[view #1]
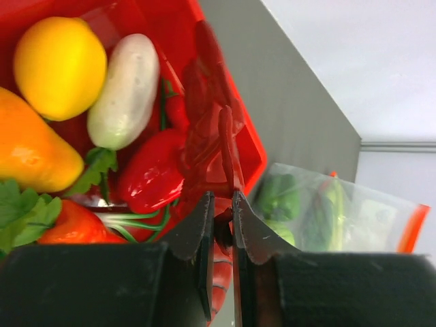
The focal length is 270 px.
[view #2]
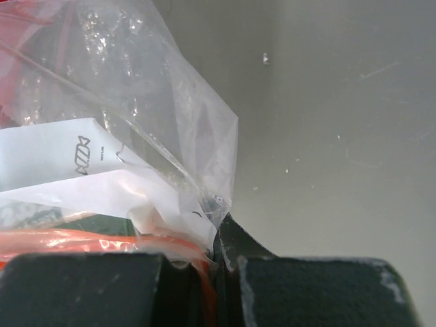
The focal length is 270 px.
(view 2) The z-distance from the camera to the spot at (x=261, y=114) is 0.208 meters.
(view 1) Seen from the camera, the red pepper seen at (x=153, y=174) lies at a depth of 0.268 meters.
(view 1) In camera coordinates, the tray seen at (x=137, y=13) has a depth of 0.303 meters.
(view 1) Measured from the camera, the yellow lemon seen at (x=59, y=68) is 0.205 meters away.
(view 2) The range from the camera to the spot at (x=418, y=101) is 0.169 meters.
